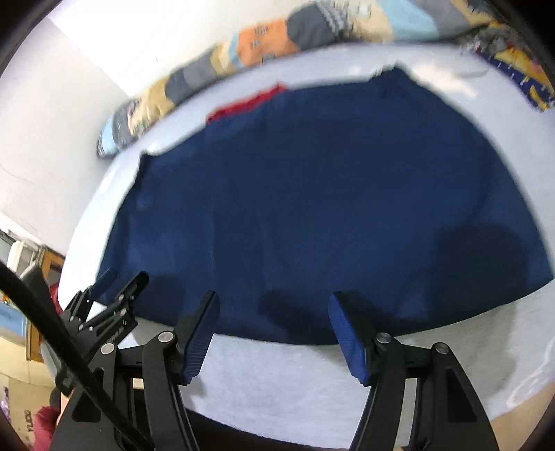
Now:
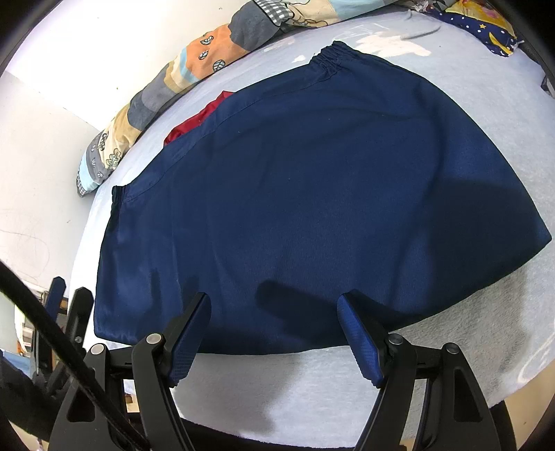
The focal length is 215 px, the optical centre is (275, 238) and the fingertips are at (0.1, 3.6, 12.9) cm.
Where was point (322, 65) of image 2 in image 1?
[381, 84]
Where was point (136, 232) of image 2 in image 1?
[161, 201]
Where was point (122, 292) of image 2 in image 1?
[135, 260]
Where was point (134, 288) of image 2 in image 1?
[151, 257]
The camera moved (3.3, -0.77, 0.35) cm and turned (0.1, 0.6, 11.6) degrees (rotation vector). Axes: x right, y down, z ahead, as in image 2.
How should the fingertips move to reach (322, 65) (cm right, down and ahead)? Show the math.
In image 1: (381, 84)
Lens distortion: too large to triangulate
Estimated depth ≈ 19.1 cm
Right of the camera ≈ 5.7 cm
Down from the camera ≈ -20.9 cm
From the fingertips = (right, down, depth) - fingertips = (5.7, -20.9, 19.1) - (0.1, 3.6, 12.9) = (5.6, -24.5, 6.2) cm
Is that point where the fingertips would close? no
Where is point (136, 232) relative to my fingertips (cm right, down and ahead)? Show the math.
In image 1: (161, 201)
Lens distortion: too large to triangulate
Estimated depth ≈ 26.4 cm
Right of the camera ≈ -20.1 cm
Down from the camera ≈ -1.0 cm
From the fingertips = (right, down, depth) - fingertips = (-20.1, -1.0, 26.4) - (0.1, 3.6, 12.9) = (-20.2, -4.6, 13.5) cm
Is that point where the fingertips would close? no
